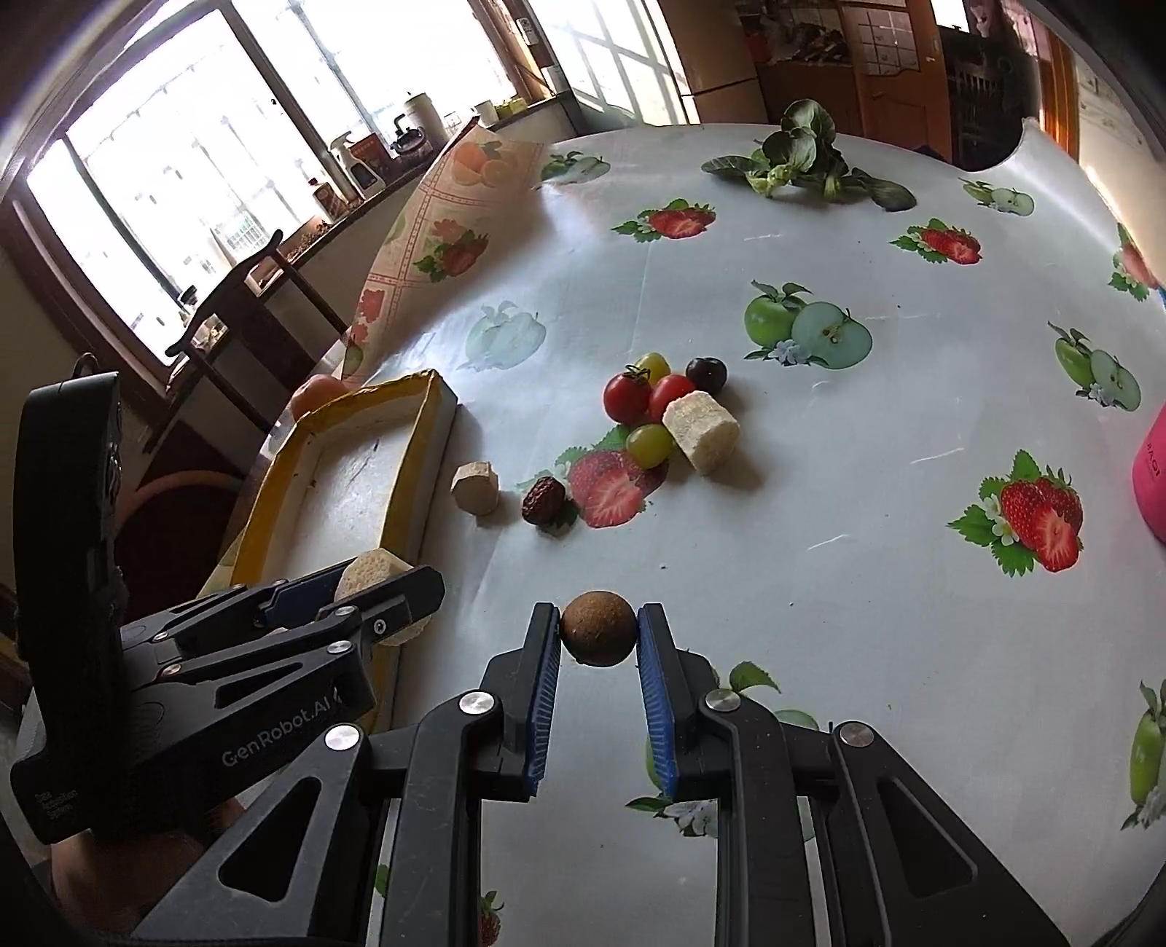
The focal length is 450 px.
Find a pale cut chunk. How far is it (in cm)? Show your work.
Pixel: (702, 429)
Endpoints: (681, 397), (726, 459)
Size in the image = sqrt((726 - 681)^2 + (459 - 397)^2) = 77 px
Actual size: about 4.1 cm
Distance from the camera = focal length * actual size / size in the image = 450 * 4.1 / 77 = 24.0 cm
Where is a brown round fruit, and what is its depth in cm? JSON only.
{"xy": [597, 626], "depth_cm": 11.5}
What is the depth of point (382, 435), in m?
0.375
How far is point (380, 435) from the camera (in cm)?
37.7
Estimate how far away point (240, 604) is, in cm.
13.8
